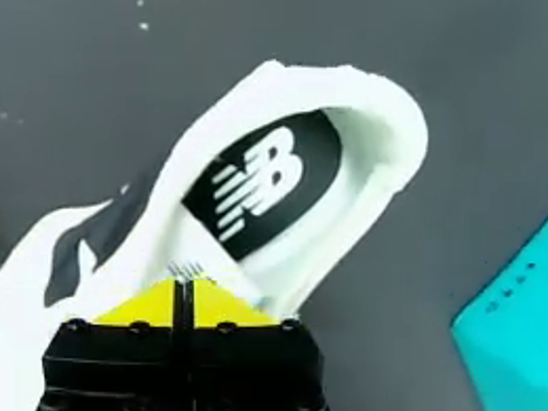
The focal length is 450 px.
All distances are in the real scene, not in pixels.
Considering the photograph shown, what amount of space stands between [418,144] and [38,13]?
22.0cm

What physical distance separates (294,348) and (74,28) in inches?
8.76

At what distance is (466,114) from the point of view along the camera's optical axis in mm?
290

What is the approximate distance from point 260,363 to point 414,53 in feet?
0.807

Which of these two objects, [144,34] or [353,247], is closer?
[144,34]

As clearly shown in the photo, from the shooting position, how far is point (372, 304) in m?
0.295

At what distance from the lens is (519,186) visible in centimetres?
31.1

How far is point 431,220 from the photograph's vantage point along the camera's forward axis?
0.295 m

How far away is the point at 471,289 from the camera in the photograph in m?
0.314

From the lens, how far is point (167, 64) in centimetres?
24.1

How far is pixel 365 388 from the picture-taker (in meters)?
0.308

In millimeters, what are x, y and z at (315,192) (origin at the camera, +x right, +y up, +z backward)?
(20, 6, -218)

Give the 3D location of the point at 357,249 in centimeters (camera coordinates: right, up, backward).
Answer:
(5.4, -2.9, -28.5)

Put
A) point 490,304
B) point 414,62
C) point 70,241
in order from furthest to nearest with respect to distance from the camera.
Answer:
1. point 490,304
2. point 414,62
3. point 70,241

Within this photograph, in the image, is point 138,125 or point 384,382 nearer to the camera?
point 138,125

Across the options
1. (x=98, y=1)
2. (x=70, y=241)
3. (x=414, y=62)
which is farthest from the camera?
(x=414, y=62)

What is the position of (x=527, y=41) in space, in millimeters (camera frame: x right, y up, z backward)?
(207, 115, -295)

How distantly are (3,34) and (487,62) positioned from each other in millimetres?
328

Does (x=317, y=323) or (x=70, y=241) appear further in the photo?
(x=317, y=323)

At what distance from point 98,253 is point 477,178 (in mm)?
254

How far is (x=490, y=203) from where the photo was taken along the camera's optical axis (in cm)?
30.5

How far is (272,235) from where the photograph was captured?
0.220 metres

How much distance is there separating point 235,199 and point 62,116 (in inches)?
4.45
